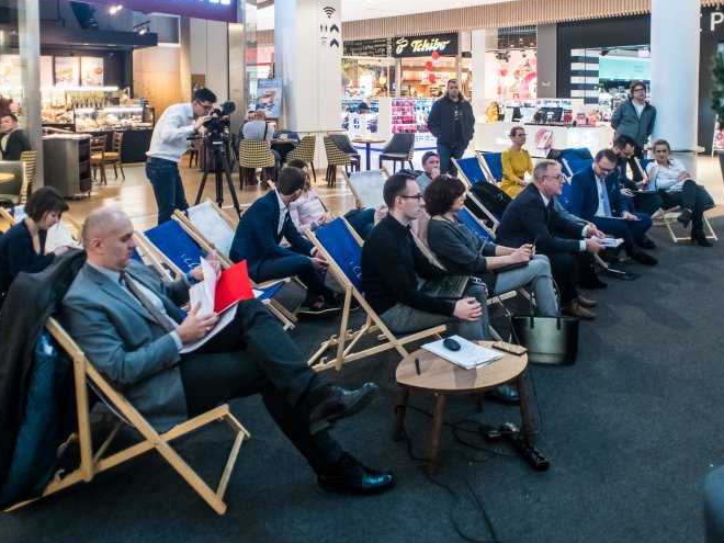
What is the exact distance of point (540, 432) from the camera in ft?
11.4

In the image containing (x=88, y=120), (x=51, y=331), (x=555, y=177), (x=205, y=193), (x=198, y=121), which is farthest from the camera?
(x=88, y=120)

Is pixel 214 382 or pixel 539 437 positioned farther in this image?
pixel 539 437

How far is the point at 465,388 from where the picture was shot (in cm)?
302

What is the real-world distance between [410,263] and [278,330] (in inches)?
47.9

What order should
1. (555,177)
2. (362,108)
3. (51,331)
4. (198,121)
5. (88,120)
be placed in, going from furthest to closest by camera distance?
(362,108)
(88,120)
(198,121)
(555,177)
(51,331)

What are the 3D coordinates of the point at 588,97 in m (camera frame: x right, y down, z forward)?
(5.59, -4.30, 19.83)

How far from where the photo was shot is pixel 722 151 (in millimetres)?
9000

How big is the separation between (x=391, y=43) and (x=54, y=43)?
35.0 ft

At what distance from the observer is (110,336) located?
264cm

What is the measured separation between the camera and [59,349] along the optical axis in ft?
8.66

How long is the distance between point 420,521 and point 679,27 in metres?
8.85

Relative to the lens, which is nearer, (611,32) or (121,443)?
(121,443)

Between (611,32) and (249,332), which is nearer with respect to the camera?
(249,332)

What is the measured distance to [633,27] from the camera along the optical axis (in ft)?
59.3

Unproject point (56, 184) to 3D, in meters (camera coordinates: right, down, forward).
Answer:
(-4.25, -1.21, 11.22)

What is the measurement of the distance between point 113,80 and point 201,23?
241 cm

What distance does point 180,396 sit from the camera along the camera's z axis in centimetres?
274

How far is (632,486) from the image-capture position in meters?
3.00

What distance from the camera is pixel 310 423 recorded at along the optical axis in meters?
2.76

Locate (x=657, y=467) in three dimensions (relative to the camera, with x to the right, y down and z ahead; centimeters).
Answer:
(116, 77, 316)

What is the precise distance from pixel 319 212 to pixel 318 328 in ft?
3.82

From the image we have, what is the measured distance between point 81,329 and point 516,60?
69.3ft
